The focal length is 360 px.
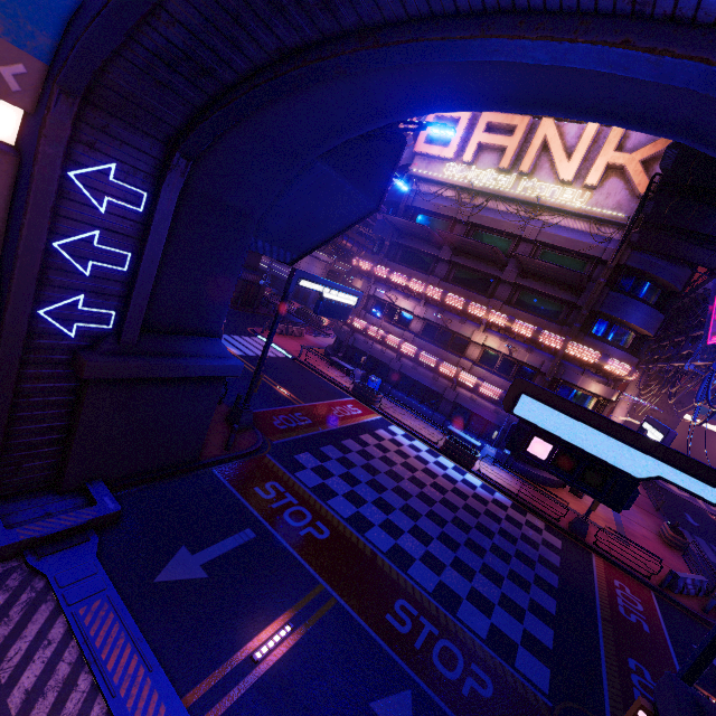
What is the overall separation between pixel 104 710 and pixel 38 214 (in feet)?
28.5

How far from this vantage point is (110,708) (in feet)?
19.6

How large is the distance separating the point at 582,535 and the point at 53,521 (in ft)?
73.8

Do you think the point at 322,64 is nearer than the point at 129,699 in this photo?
Yes

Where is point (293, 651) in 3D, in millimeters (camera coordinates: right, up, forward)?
(-1443, -6588, 8031)

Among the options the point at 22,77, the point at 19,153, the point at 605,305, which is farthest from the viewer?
the point at 605,305

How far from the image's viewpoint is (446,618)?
10648mm

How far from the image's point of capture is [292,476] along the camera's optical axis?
14203 mm

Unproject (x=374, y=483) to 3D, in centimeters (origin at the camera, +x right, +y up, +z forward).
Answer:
(73, -567, 1612)

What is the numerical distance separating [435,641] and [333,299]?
1326cm

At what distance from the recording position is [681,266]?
21.2 m

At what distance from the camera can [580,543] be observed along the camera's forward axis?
61.6 feet

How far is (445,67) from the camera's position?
20.8 feet

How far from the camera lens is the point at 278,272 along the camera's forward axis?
59875 mm

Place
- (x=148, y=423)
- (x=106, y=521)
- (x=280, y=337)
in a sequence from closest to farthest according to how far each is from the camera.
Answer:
(x=106, y=521) < (x=148, y=423) < (x=280, y=337)

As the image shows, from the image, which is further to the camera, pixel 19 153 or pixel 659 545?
pixel 659 545

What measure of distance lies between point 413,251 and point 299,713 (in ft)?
91.2

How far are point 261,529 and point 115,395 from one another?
5679mm

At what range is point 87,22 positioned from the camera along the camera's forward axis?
5254 millimetres

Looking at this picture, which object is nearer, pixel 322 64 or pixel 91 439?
pixel 322 64

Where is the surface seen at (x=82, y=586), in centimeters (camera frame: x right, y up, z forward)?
(-577, -478, 748)

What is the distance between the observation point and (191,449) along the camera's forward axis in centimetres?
1195

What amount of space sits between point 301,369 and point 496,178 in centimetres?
1931
